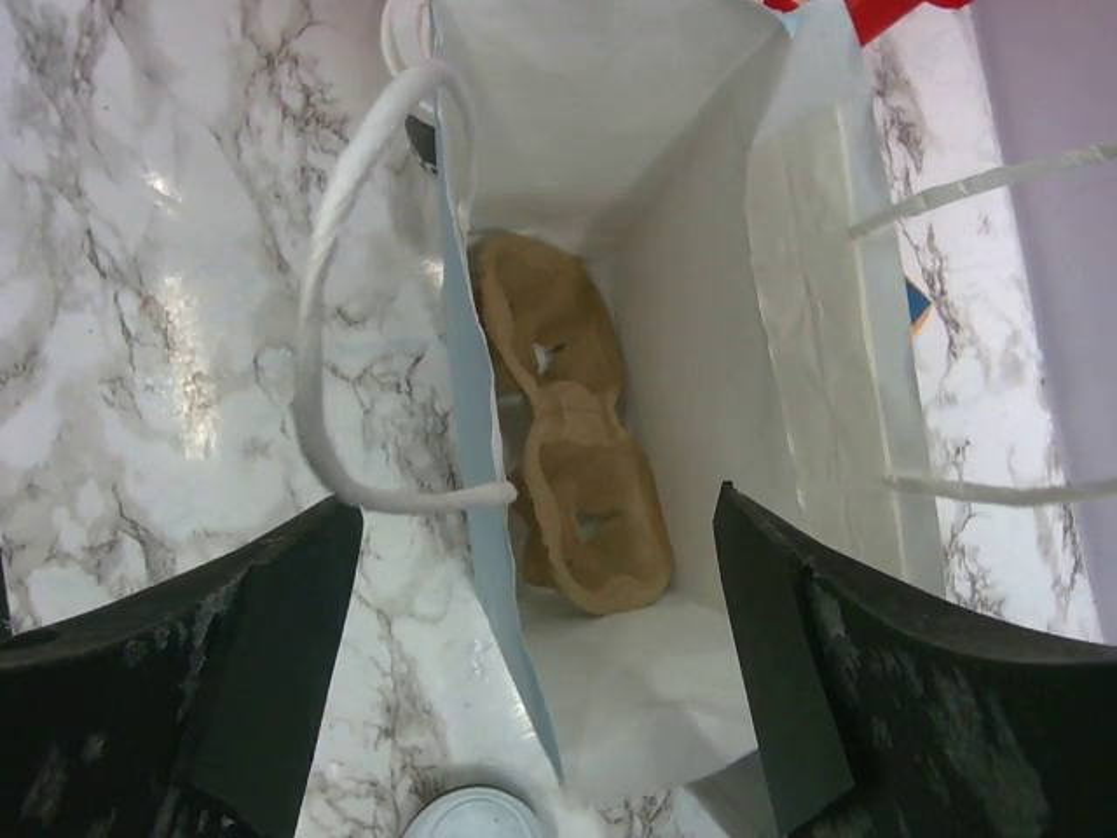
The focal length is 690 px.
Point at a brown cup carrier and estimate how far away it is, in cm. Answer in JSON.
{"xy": [599, 545], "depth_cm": 40.1}
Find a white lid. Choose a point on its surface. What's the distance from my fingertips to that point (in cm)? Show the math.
Where the fingertips would meet: at (535, 513), depth ≈ 14.9 cm
White lid: at (466, 812), depth ≈ 40.3 cm
Ahead = object depth - fingertip depth = 40.3 - 14.9 = 25.4 cm
Right of the fingertips ≈ -5.1 cm
Down from the fingertips ≈ 21.2 cm
Total distance = √(ahead² + right² + down²) = √(25.4² + (-5.1)² + 21.2²) = 33.5 cm
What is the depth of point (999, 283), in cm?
52.0
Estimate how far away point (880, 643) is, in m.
0.074
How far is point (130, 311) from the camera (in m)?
0.400
